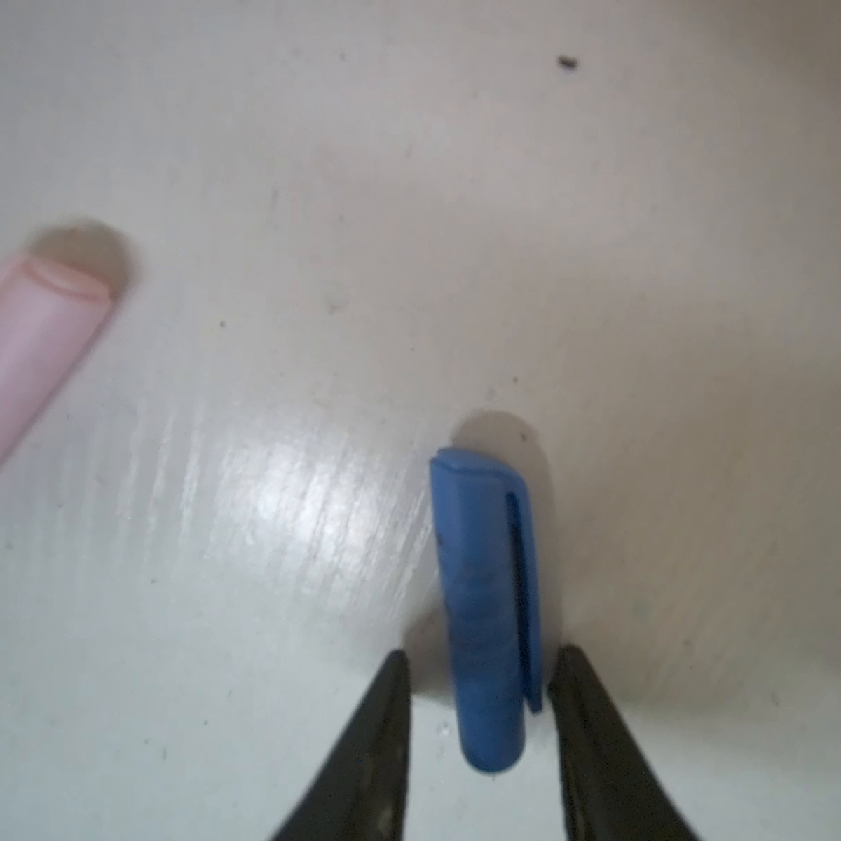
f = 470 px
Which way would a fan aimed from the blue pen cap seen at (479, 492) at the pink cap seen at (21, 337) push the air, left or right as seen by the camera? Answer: left
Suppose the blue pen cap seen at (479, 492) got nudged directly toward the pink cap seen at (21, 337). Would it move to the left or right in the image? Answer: left
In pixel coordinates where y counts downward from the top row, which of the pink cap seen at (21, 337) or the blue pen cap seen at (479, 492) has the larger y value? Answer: the blue pen cap
